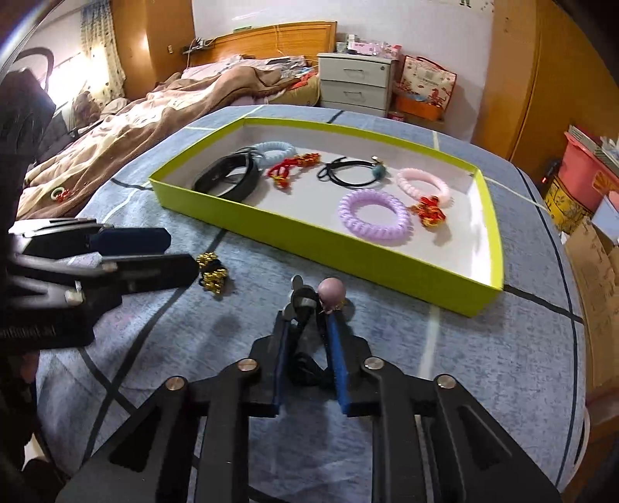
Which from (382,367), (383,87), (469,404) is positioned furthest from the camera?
(383,87)

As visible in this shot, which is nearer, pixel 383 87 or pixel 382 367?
pixel 382 367

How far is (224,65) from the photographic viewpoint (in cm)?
126.8

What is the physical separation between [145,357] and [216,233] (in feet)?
0.34

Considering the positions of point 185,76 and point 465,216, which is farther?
point 185,76

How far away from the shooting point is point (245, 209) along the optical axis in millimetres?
139

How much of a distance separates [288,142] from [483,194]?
21.4 cm

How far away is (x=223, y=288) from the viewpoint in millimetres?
140

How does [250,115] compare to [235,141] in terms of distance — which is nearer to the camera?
[235,141]

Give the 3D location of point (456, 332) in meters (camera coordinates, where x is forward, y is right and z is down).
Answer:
(0.116, 0.088, 0.043)

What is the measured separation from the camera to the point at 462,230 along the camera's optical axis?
0.545 ft

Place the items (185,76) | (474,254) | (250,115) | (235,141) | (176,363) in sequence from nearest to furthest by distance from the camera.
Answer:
(176,363), (474,254), (235,141), (250,115), (185,76)

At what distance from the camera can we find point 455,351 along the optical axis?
0.11m

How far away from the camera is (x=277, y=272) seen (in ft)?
0.48

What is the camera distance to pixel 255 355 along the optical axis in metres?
0.09

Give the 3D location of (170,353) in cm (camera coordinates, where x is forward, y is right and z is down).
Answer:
(11.2, -7.8, 5.3)

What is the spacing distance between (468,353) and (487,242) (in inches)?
3.07

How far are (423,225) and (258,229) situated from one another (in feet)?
0.40

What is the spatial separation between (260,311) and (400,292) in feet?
0.27

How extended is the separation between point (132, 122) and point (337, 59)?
106.9cm

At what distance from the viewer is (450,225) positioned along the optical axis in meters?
0.17

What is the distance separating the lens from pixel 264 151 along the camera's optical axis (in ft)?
0.81

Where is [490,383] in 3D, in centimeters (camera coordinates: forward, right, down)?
(9.3, 10.5, 7.1)
